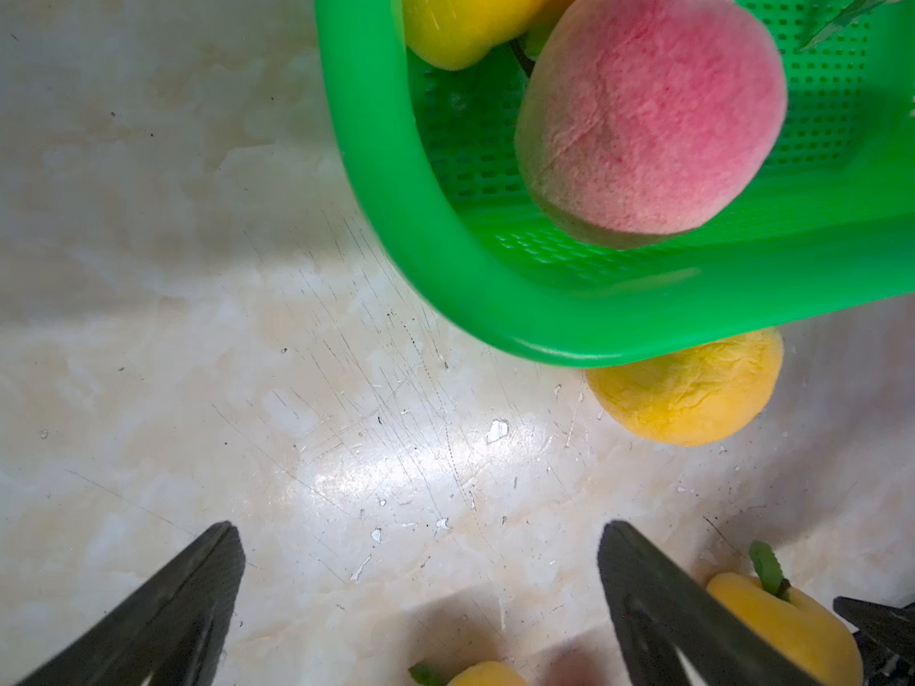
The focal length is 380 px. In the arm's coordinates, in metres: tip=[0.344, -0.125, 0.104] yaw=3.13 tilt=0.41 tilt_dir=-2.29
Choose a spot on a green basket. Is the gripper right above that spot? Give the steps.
Green basket: pixel (489, 260)
Where the gripper would land: (362, 414)
Error right in the image: about 0.017 m
Error up in the image: about 0.066 m
Image right, in the arm's axes = (cos(yaw), sin(yaw)) = (cos(3.13), sin(3.13)) = (-1.000, 0.012)
Image up, in the arm's axes = (-sin(yaw), cos(yaw)) = (-0.012, -1.000)
Move = error right * image right + error up * image up = 0.017 * (-1.000, 0.012) + 0.066 * (-0.012, -1.000) = (-0.018, -0.066) m
Target = tip + move = (0.344, -0.125) + (-0.018, -0.066) = (0.326, -0.191) m
Distance to move = sqrt((-0.018)^2 + (-0.066)^2) = 0.068 m
Lined up (within 0.02 m)? 0.068 >= 0.02, so no
